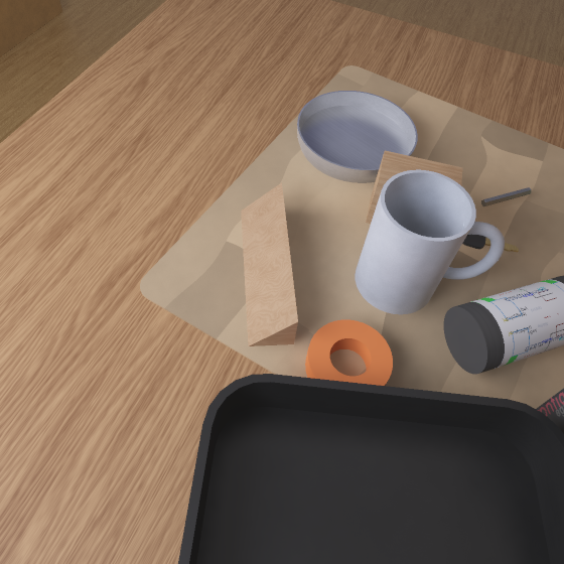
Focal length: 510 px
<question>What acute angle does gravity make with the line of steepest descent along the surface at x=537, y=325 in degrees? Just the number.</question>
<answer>58</answer>
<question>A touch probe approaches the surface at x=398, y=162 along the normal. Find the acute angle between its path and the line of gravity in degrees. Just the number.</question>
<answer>0</answer>
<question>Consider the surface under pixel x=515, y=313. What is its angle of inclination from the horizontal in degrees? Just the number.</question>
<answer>3</answer>
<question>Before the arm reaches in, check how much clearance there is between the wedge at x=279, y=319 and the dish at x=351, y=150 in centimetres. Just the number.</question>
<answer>6.6</answer>
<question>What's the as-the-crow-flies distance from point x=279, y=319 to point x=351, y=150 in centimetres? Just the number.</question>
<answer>23.6</answer>
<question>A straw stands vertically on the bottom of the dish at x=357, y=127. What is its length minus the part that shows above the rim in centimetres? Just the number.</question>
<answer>1.7</answer>
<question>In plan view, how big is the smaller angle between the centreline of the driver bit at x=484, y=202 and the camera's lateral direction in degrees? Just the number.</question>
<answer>21</answer>
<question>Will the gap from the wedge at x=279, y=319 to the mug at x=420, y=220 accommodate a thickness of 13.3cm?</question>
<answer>no</answer>
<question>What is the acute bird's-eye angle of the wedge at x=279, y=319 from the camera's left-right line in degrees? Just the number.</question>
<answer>85</answer>
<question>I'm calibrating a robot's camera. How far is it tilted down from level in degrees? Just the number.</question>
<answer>56</answer>
